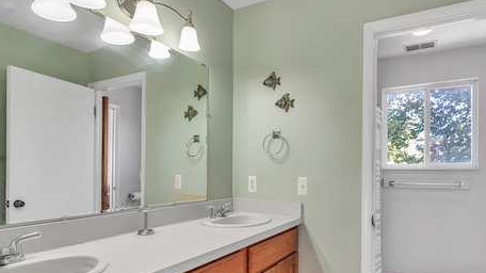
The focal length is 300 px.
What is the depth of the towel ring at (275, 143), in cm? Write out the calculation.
Endpoints: (275, 130), (275, 159)
True size ≈ 21.1 cm
Size in pixels = 159 − 130 = 29 px
Depth = focal length × true size ÷ size in pixels = 300 × 21.1 ÷ 29 = 218.3 cm
